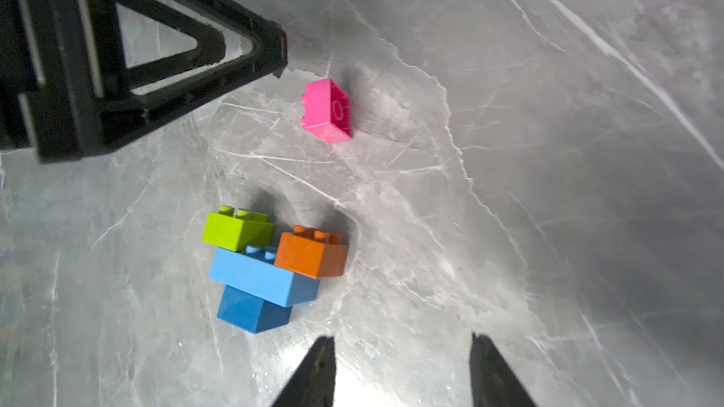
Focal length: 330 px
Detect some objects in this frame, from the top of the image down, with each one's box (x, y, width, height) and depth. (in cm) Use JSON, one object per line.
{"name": "pink toy block", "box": [301, 78, 51, 66], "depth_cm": 21.4}
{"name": "green toy block", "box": [202, 206, 73, 46], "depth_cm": 21.6}
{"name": "orange toy block", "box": [274, 226, 74, 53], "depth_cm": 19.3}
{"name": "light blue toy block", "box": [210, 246, 109, 61], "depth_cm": 20.2}
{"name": "light blue toy block", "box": [217, 286, 75, 47], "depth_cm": 19.6}

